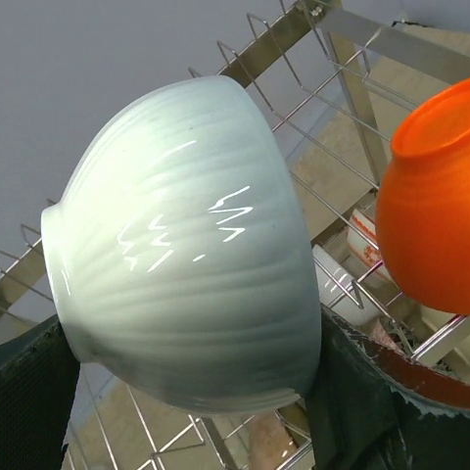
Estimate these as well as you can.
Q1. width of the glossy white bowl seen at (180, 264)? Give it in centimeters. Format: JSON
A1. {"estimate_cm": 6.8}

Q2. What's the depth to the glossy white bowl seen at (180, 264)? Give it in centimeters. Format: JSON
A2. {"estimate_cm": 9.8}

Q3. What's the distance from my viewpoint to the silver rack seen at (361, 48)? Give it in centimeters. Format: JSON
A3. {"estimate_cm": 30.9}

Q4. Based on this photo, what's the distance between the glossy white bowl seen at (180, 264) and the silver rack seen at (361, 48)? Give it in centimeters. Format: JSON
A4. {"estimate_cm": 28.1}

